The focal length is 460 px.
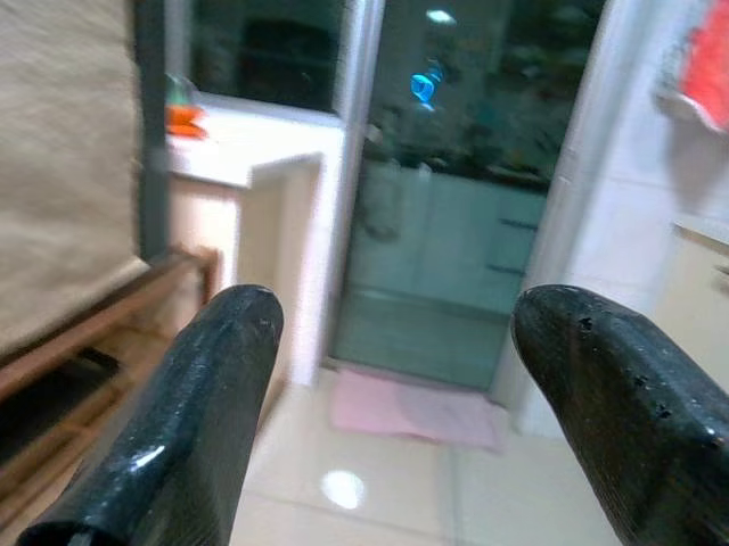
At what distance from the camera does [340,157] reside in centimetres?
122.4

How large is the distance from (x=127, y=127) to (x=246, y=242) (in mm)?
360

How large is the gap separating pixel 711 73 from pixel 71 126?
103.0 cm

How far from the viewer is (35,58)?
38.0cm

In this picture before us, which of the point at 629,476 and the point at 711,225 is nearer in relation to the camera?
the point at 629,476

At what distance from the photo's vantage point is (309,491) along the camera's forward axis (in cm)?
107.4

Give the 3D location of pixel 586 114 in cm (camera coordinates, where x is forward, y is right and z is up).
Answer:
(109.3, 52.7, 36.7)

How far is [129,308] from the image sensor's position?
22.41 inches

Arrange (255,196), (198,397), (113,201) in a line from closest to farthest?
1. (198,397)
2. (113,201)
3. (255,196)

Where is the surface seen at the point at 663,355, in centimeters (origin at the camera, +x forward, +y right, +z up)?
(6.7, 4.3, -1.3)

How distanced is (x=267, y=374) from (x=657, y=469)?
0.07 m

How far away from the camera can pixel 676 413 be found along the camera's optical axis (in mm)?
59

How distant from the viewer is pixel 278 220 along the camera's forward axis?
964 mm

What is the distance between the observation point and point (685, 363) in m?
0.07

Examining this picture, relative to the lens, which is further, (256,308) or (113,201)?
(113,201)

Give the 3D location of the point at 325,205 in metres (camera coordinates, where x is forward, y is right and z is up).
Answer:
(1.251, -0.110, 0.170)

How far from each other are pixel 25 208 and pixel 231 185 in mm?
415

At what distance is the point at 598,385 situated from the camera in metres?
0.07

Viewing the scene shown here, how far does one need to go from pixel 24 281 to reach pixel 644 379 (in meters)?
0.48

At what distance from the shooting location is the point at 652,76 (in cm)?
99.2

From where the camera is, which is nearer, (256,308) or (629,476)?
(629,476)

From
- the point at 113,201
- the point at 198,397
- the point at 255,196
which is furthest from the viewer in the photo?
the point at 255,196

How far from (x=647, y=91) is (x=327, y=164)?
76.6 centimetres
